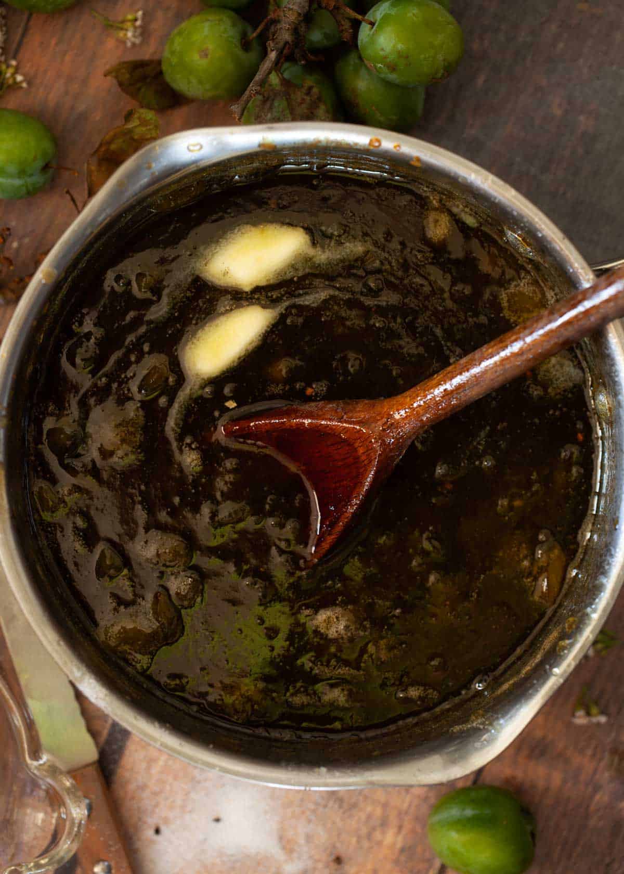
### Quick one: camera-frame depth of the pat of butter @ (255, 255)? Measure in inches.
16.3 in

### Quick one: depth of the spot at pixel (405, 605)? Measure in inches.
16.6 in

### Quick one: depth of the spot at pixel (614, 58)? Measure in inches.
18.3 in

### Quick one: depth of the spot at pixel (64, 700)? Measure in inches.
18.3 in

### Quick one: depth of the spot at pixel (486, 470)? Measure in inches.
16.6 in

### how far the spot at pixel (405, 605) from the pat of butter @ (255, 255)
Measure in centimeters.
13.2 cm

